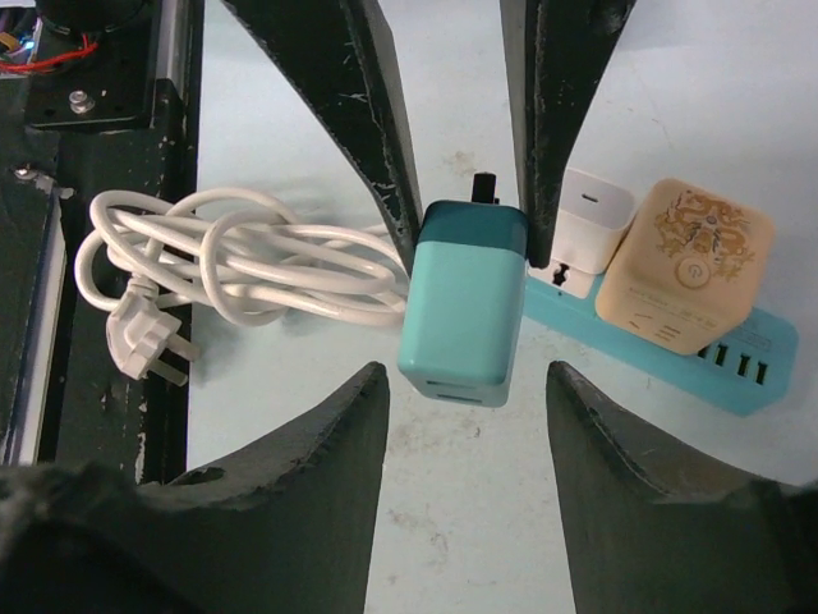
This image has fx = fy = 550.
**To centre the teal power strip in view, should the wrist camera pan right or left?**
Right

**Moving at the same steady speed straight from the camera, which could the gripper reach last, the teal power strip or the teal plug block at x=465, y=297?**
The teal power strip

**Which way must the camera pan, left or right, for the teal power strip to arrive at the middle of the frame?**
Right

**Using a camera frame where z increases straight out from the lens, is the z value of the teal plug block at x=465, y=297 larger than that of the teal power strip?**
No

